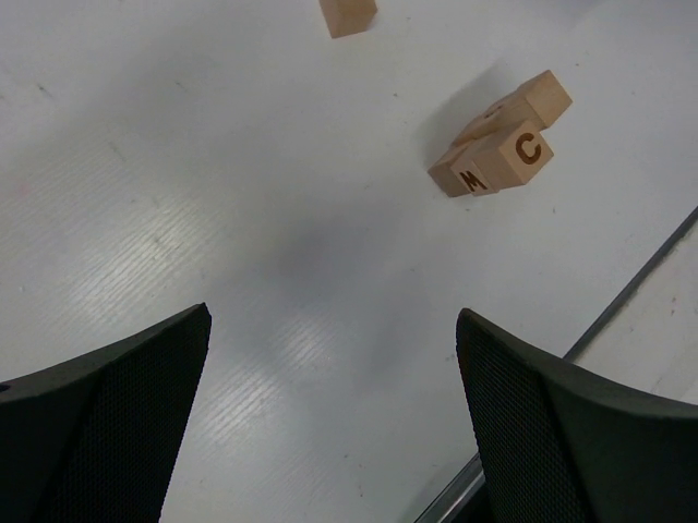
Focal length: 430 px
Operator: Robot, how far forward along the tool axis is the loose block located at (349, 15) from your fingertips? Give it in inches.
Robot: 9.8
